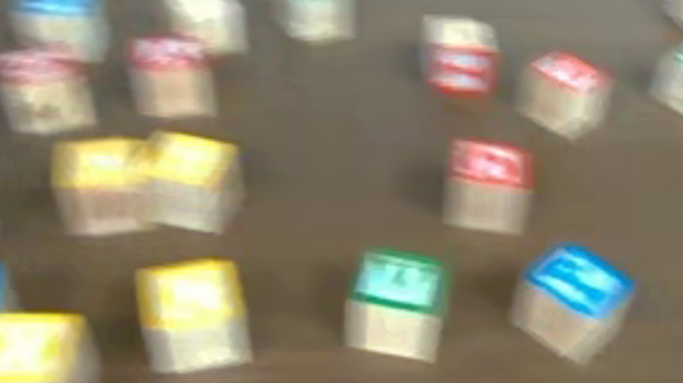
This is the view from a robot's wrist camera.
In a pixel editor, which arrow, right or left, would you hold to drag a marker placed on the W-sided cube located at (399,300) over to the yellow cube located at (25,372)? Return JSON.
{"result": "left"}

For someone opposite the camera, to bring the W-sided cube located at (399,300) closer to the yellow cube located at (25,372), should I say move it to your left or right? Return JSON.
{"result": "right"}

